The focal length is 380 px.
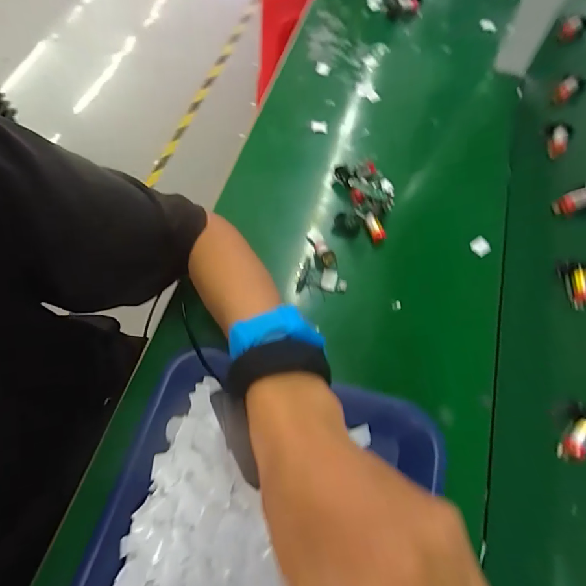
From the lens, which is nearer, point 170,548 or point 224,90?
point 170,548

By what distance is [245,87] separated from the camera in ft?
5.364

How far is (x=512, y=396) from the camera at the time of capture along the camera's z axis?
43.31 inches

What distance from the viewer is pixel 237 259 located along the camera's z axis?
0.329 m

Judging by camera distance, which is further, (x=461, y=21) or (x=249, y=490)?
(x=461, y=21)

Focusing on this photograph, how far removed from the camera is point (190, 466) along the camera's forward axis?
1.068 feet

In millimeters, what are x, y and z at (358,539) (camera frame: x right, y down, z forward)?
(22, 85, 132)

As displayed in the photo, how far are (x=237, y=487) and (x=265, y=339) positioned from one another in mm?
167

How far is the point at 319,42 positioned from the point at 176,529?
0.643 m

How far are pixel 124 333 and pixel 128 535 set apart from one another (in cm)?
26.1

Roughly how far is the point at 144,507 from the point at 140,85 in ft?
5.033

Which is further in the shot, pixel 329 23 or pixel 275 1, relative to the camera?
pixel 275 1

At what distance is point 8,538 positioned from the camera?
1.135 ft

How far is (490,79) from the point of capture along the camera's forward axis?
0.565 metres

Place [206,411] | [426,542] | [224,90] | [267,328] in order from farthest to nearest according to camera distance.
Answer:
[224,90], [206,411], [267,328], [426,542]

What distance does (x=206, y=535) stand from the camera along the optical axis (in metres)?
0.305

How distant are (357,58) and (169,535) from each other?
0.635 m

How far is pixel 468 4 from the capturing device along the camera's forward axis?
65.6 centimetres

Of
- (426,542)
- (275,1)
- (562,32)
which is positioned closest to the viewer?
(426,542)

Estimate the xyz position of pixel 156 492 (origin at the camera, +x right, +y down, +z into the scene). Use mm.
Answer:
(-113, 165, 314)

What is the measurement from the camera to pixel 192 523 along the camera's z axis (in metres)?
0.307

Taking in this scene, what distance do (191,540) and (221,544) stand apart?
0.079 ft

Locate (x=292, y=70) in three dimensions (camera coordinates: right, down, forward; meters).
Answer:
(-0.002, -0.330, 0.551)
